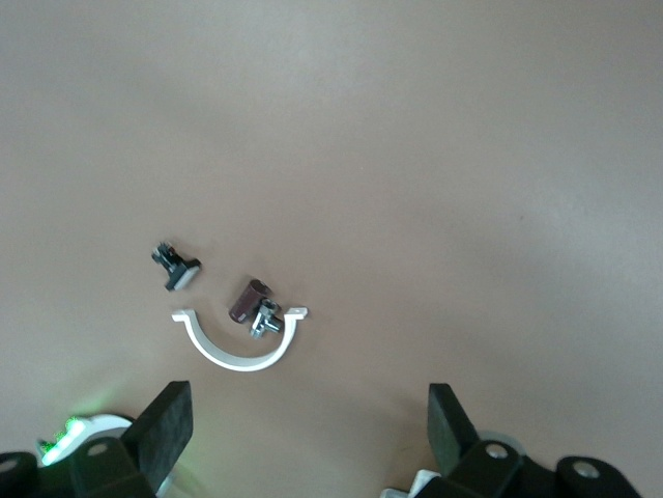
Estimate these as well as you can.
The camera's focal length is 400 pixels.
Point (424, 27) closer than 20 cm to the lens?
No
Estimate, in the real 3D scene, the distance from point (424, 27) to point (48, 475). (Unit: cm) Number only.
49.6
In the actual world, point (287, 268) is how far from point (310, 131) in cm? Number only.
18.5
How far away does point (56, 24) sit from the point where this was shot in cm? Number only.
51.0
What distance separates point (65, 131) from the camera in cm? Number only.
55.0
